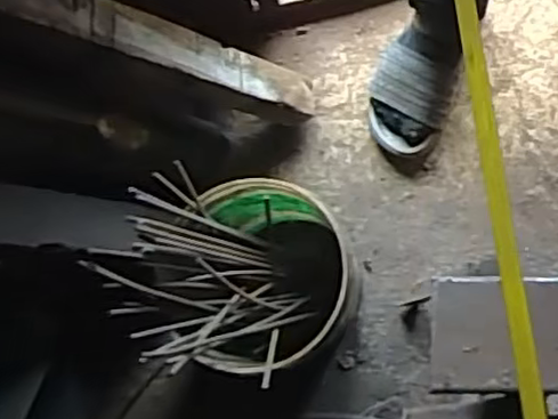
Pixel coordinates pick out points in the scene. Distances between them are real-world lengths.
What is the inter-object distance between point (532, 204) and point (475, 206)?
0.073 metres

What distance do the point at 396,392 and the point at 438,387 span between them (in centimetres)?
29.7

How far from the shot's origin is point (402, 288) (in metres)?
0.922

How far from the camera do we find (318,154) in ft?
3.226

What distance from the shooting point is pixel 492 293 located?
626 millimetres

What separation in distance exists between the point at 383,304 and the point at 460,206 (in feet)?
0.511

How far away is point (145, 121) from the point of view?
89.9 cm

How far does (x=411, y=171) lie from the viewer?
0.951 m

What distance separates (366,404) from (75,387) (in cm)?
31.7

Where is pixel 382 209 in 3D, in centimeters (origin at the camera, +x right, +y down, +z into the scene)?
(13.6, 0.0, 95.0)

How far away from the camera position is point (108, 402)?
89.8 cm

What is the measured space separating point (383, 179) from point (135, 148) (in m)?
0.298

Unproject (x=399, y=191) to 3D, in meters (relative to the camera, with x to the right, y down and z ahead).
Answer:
(0.158, -0.024, 0.949)

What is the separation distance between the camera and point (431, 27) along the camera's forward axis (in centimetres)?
87.2

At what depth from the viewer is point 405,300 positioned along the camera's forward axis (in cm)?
91.9

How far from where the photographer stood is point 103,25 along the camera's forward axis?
2.532ft

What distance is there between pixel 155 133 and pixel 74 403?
0.980 feet

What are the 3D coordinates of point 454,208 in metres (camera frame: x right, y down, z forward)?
(0.225, -0.001, 0.929)
